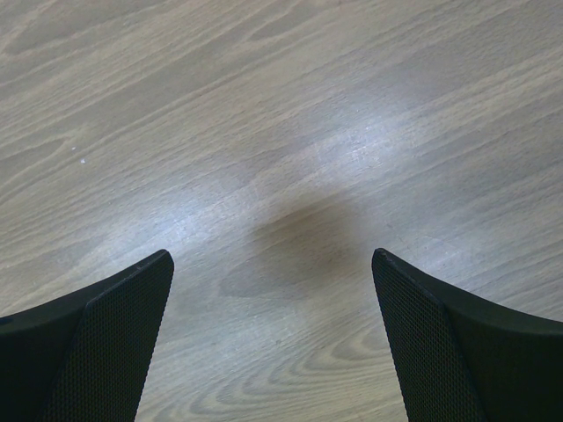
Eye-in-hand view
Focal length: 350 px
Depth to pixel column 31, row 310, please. 8.7 cm
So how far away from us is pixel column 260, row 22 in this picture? 21.8 cm
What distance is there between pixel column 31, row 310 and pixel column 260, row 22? 20.2 cm
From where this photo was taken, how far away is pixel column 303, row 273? 22.5 cm
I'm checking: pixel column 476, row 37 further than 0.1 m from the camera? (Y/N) Y
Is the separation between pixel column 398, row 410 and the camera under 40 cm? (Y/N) Y
